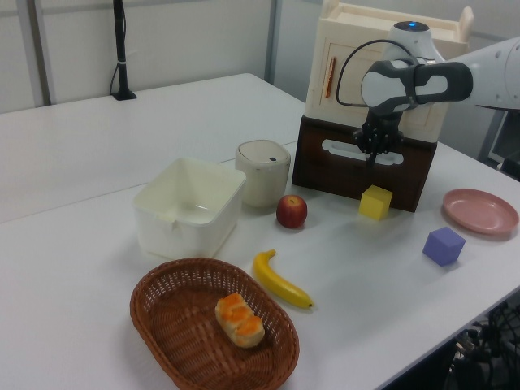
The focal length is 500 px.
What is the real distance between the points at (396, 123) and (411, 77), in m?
0.272
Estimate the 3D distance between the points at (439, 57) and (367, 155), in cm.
31.7
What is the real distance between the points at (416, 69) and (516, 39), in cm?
15.6
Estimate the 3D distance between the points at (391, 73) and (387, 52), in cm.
13.4
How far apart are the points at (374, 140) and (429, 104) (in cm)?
21.1
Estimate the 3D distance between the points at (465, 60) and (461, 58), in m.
0.012
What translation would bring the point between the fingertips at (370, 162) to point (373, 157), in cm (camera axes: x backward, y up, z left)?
2.6, 1.2, -0.2
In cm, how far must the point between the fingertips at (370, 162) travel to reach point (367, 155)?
3.3
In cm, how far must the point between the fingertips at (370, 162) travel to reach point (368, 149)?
4.9
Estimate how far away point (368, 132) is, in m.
1.150
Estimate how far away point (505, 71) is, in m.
0.718
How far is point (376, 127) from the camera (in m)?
1.114
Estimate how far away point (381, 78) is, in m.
0.904
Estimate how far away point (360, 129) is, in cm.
115.7
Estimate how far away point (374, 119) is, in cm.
110.7
